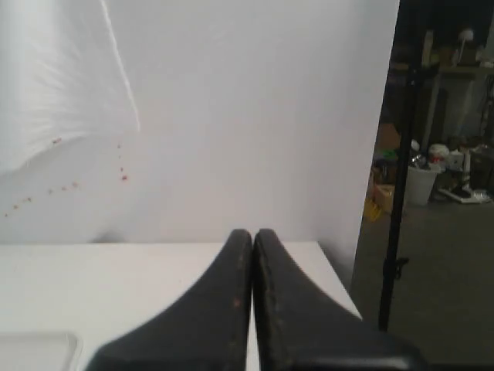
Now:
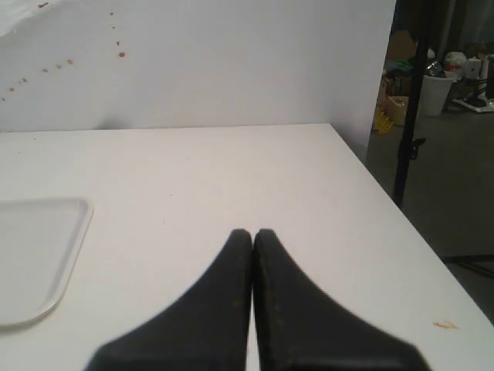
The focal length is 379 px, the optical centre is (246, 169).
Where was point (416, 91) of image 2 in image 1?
[396, 215]
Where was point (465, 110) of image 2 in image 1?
[450, 201]
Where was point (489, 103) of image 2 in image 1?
[473, 195]
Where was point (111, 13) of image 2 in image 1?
[119, 146]
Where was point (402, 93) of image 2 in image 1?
[389, 182]
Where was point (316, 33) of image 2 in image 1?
[302, 165]
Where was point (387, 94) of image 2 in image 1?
[375, 183]
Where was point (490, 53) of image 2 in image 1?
[471, 147]
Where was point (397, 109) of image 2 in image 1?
[384, 198]
